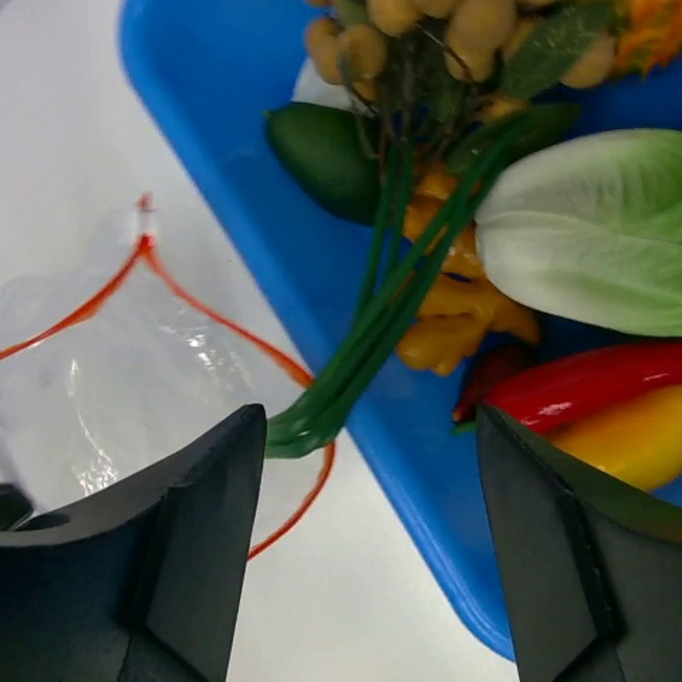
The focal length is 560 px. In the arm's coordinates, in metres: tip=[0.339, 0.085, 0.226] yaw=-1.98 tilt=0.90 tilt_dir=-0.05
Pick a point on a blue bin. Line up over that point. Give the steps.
Blue bin: pixel (209, 63)
Spot straight below the gripper: (499, 367)
Offset right in the picture: about -0.154 m
Offset up in the picture: about 0.174 m
Picture right, in the arm's axes = (cos(yaw), sin(yaw)) = (cos(-1.98), sin(-1.98)) = (-0.398, -0.917)
Picture up, in the arm's axes = (-sin(yaw), cos(yaw)) = (0.917, -0.398)
Move = offset right * picture right + offset up * picture up = -0.154 * (-0.398, -0.917) + 0.174 * (0.917, -0.398) = (0.221, 0.072) m
Target = tip + move = (0.339, 0.085) + (0.221, 0.072) = (0.560, 0.157) m
Distance to move = sqrt(0.221^2 + 0.072^2) = 0.232 m
Already lined up (within 0.02 m)? 0.232 >= 0.02, so no
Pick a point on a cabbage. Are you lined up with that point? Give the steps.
Cabbage: pixel (651, 233)
Spot straight below the gripper: (499, 367)
Offset right in the picture: about 0.073 m
Offset up in the picture: about 0.061 m
Picture right, in the arm's axes = (cos(yaw), sin(yaw)) = (cos(-1.98), sin(-1.98)) = (-0.398, -0.917)
Picture up, in the arm's axes = (-sin(yaw), cos(yaw)) = (0.917, -0.398)
Move = offset right * picture right + offset up * picture up = 0.073 * (-0.398, -0.917) + 0.061 * (0.917, -0.398) = (0.027, -0.091) m
Target = tip + move = (0.339, 0.085) + (0.027, -0.091) = (0.366, -0.006) m
Distance to move = sqrt(0.027^2 + (-0.091)^2) = 0.095 m
Lined up (within 0.02 m)? 0.095 >= 0.02, so no
